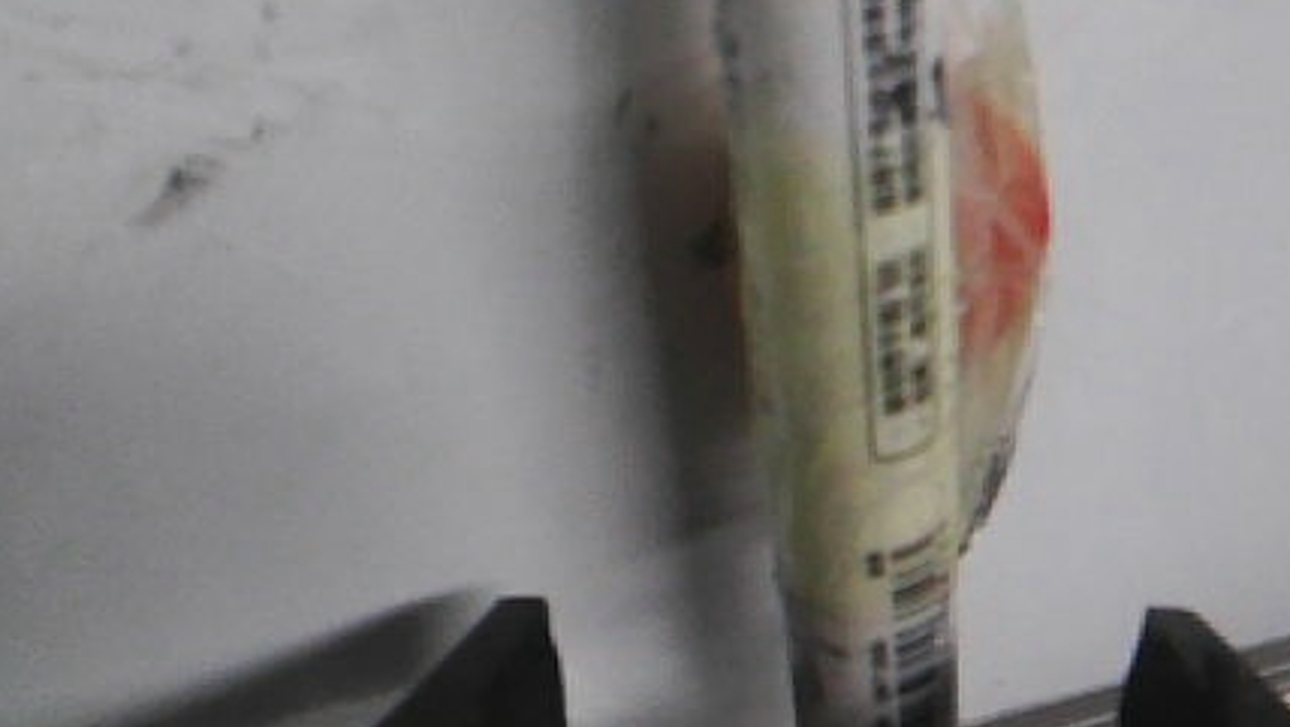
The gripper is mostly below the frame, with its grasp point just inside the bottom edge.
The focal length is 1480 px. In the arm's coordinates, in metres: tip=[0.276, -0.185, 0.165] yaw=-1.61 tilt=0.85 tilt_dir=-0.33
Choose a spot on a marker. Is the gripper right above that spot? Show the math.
Marker: pixel (887, 466)
Going straight down, the gripper lands at: (849, 709)
Gap right in the picture ≈ -0.004 m
Gap up in the picture ≈ 0.014 m
Picture right, in the arm's axes = (cos(yaw), sin(yaw)) = (cos(-1.61), sin(-1.61)) = (-0.039, -0.999)
Picture up, in the arm's axes = (-sin(yaw), cos(yaw)) = (0.999, -0.039)
Move = gap right × picture right + gap up × picture up = -0.004 × (-0.039, -0.999) + 0.014 × (0.999, -0.039) = (0.014, 0.003) m
Goal = tip + move = (0.276, -0.185) + (0.014, 0.003) = (0.290, -0.182) m
Distance to move = √(0.014² + 0.003²) = 0.014 m
Lined up (within 0.02 m)? 0.014 < 0.02, so yes
